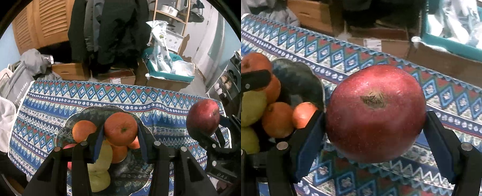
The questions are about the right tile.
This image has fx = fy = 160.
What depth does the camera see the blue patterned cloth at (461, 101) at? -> 10.9 in.
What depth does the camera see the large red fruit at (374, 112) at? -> 3.6 in.
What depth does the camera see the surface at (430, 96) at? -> 11.4 in.
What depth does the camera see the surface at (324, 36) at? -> 14.5 in.
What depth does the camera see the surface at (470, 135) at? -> 10.1 in.
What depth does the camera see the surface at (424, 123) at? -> 4.1 in.
